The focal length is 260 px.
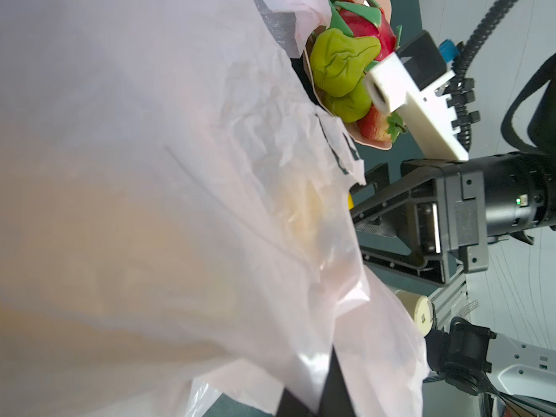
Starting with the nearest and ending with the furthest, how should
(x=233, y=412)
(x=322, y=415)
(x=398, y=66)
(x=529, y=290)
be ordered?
(x=322, y=415), (x=398, y=66), (x=233, y=412), (x=529, y=290)

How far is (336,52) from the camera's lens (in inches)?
11.56

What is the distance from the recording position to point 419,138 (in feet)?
0.570

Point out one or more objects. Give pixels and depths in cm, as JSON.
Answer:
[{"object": "red dragon fruit", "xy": [364, 28], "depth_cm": 32.0}, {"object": "strawberry", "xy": [378, 127], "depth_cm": 34.8}]

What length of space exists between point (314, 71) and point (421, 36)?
17.9 cm

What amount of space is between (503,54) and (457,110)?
0.585m

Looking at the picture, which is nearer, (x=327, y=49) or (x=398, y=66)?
(x=398, y=66)

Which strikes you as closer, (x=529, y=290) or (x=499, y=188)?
(x=499, y=188)

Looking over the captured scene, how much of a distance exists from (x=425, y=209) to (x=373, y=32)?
267 mm

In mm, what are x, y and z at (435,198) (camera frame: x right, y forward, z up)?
(101, 157, 6)

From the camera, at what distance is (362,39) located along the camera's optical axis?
0.305 meters

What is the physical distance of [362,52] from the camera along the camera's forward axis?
0.302 metres

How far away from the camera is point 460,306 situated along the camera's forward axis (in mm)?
609

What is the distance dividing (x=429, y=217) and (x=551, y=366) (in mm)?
359

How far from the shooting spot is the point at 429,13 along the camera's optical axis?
61.3 centimetres

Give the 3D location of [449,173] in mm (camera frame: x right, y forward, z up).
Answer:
(110, 155, 21)

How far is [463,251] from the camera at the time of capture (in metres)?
0.154

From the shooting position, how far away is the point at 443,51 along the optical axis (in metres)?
0.154
